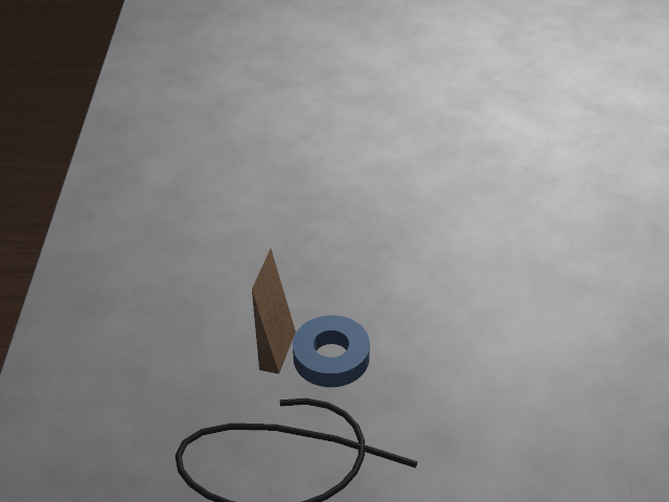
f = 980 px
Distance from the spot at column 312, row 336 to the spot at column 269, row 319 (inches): 2 inches
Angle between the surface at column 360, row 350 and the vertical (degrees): 90 degrees
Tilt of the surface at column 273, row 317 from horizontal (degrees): 80 degrees
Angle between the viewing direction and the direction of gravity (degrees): 47 degrees
